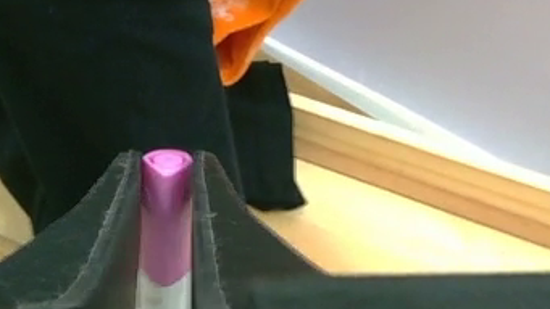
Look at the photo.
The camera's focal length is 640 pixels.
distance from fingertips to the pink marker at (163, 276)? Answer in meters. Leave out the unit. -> 0.025
